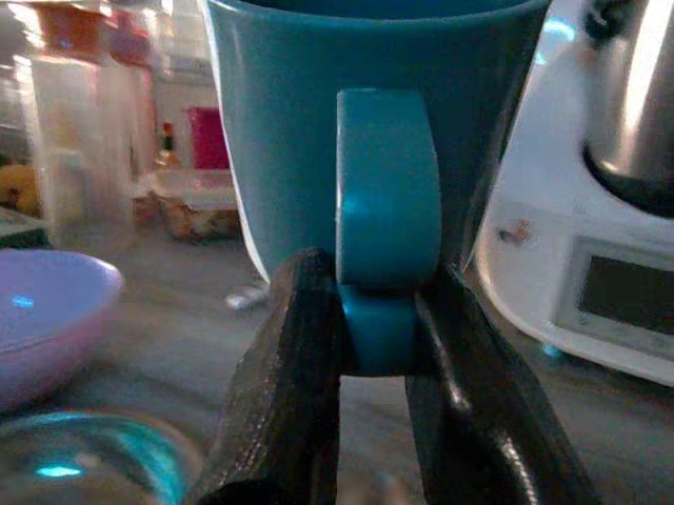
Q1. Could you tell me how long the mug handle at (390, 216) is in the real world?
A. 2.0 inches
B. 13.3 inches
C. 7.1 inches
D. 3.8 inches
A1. A.

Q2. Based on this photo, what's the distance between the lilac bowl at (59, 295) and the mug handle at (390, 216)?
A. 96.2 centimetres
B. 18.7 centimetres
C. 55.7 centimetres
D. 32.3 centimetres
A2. D.

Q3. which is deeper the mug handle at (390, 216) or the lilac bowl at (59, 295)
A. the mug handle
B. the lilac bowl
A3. B.

